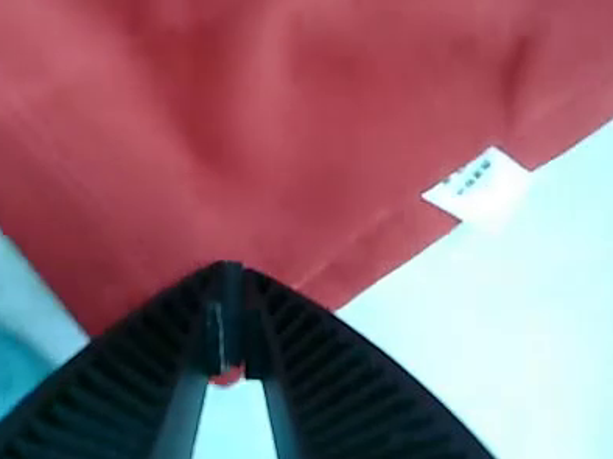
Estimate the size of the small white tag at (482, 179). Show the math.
Real size ≈ 1.5 cm
Edge pixels: (457, 217), (501, 151)
Size in the image = sqrt((501 - 457)^2 + (217 - 151)^2) = 79 px
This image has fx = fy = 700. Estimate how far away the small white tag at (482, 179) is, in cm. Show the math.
Distance = focal length * real size / size in the image = 700 * 1.5 / 79 = 13.3 cm
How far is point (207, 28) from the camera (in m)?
0.124
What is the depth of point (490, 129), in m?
0.130
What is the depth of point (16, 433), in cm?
8.7
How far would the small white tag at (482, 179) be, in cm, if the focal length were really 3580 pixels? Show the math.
Distance = focal length * real size / size in the image = 3580 * 1.5 / 79 = 68.0 cm
